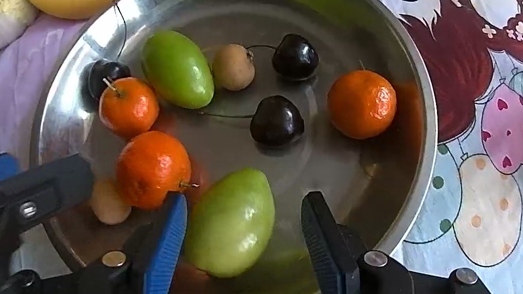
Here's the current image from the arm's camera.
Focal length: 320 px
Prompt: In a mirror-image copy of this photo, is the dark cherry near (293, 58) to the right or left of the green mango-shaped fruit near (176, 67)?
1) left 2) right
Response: 1

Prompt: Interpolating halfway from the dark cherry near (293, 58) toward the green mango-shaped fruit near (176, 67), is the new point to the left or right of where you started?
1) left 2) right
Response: 1

